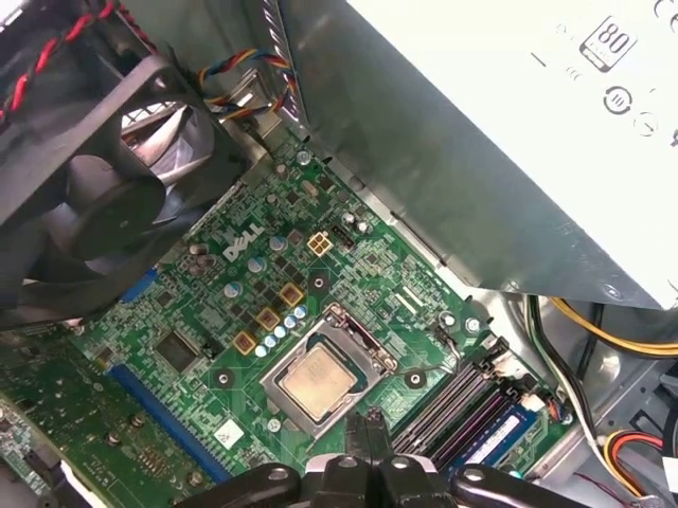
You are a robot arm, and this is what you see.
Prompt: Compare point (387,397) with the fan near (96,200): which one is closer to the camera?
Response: the fan near (96,200)

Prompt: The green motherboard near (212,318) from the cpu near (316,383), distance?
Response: Best guess: 6.7cm.

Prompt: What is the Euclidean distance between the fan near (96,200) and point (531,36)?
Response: 12.1cm or so.

